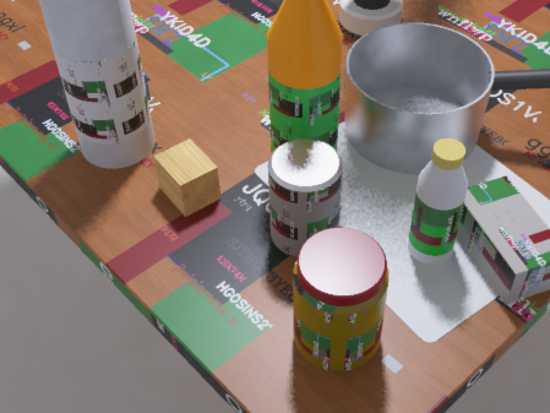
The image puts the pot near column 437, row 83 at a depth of 99cm.
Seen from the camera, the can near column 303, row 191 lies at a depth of 74cm.
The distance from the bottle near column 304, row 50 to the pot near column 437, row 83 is 31cm.
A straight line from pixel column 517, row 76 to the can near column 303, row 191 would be 31cm long.
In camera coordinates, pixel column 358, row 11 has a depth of 107cm.
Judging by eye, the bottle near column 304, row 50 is 75cm from the camera.
